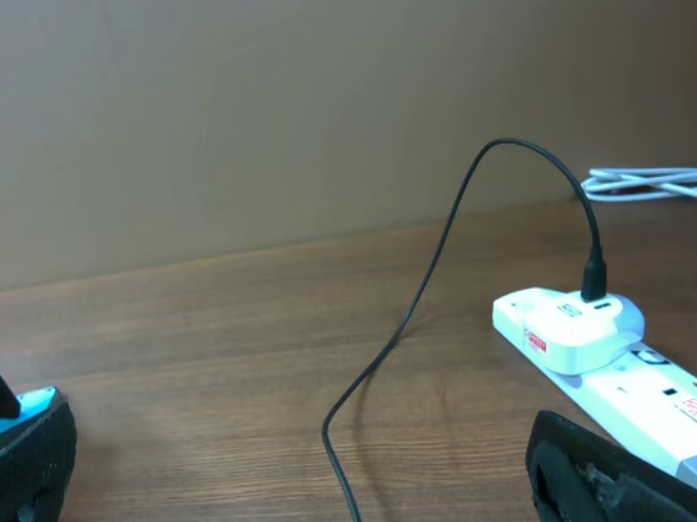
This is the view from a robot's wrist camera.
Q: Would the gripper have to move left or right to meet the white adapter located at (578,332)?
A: right
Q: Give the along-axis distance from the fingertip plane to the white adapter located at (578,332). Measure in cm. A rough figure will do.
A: 18 cm
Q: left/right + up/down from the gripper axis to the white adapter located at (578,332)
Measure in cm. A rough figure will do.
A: 17 cm right; 9 cm down
